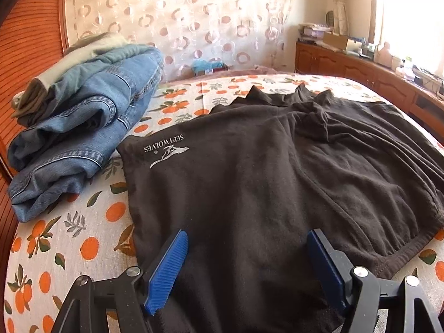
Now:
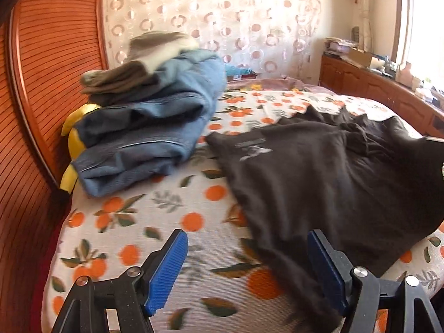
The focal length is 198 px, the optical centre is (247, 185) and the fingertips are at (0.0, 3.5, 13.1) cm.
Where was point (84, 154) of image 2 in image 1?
[15, 179]
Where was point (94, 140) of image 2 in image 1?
[23, 163]
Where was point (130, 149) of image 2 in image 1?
[41, 171]
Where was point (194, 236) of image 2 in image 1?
[87, 266]
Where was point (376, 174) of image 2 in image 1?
[338, 167]
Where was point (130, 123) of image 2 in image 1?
[44, 142]
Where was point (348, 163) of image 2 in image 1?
[297, 155]
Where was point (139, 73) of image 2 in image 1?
[41, 89]
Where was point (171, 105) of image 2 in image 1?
[73, 116]
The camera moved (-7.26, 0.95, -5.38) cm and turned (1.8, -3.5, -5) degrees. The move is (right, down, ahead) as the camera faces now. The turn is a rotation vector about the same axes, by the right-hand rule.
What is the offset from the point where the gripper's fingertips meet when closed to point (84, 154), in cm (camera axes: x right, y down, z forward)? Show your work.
Match in image 1: (15, 179)
Lens distortion: too large to triangulate
Depth by eye ≈ 16.9 cm
Right of the camera ≈ -18.9 cm
Down from the camera ≈ -3.6 cm
From the fingertips = (right, down, depth) − fingertips = (-18.9, -3.6, 16.9) − (0.0, 3.5, 13.1) = (-18.9, -7.1, 3.8) cm
Between the fingers? no
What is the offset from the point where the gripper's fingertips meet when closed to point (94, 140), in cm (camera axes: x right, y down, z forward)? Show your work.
Match in image 1: (23, 163)
Lens distortion: too large to triangulate
Depth by eye ≈ 17.8 cm
Right of the camera ≈ -18.2 cm
Down from the camera ≈ -5.3 cm
From the fingertips = (right, down, depth) − fingertips = (-18.2, -5.3, 17.8) − (0.0, 3.5, 13.1) = (-18.2, -8.8, 4.7) cm
Between the fingers? no
